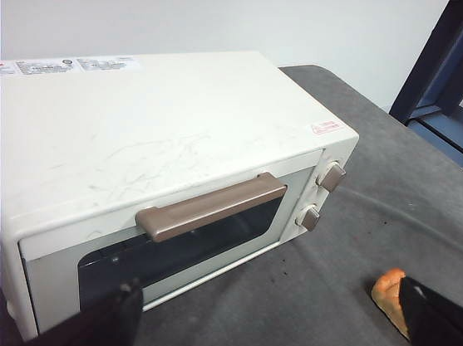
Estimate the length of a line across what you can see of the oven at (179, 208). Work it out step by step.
Actual size ≈ 27.7 cm
Opposite edges: (174, 54), (183, 292)
Apparent size = √((183 − 174)² + (292 − 54)²) = 238 px
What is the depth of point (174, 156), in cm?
31.6
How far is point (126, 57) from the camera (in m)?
0.41
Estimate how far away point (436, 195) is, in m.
0.80
